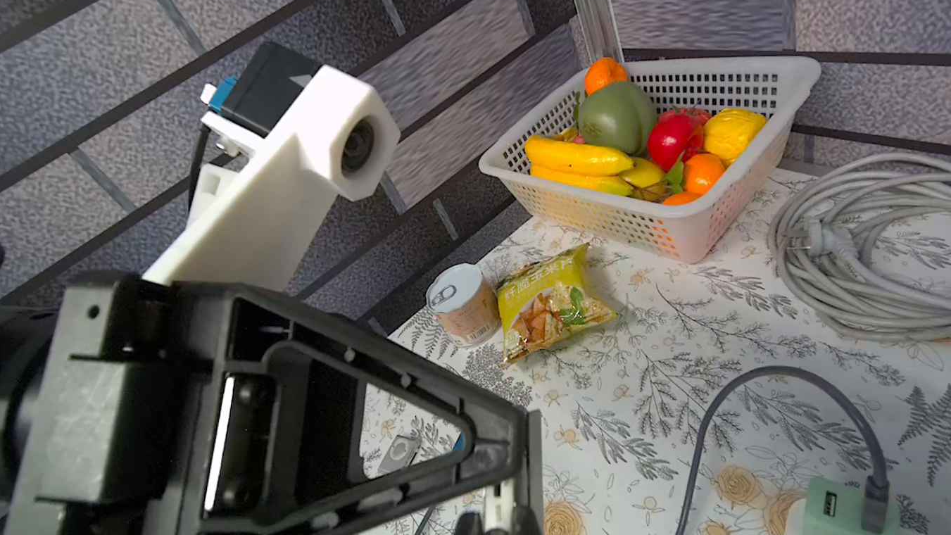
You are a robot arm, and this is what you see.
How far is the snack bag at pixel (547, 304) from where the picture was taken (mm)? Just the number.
508
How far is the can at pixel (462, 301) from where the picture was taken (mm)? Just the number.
539
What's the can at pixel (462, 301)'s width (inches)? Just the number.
2.8
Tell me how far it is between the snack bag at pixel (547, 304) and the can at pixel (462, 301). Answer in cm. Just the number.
9.7
